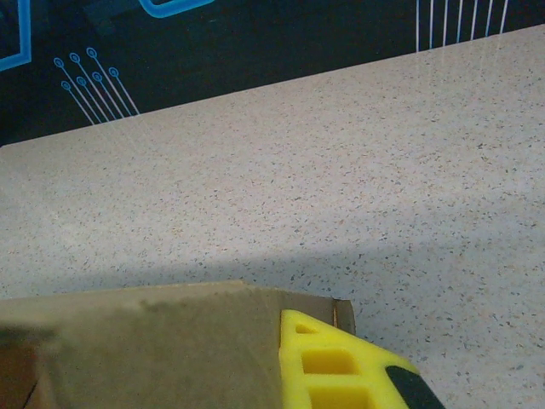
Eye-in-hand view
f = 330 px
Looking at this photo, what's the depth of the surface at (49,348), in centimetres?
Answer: roughly 3 centimeters
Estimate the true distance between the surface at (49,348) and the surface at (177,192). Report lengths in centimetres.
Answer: roughly 41 centimeters
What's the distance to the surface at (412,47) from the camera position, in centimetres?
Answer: roughly 50 centimeters
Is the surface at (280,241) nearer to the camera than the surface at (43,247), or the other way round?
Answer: the surface at (280,241)
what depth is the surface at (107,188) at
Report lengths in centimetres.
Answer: roughly 48 centimeters
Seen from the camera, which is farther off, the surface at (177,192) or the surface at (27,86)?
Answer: the surface at (27,86)
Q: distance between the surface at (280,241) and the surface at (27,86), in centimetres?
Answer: roughly 63 centimeters
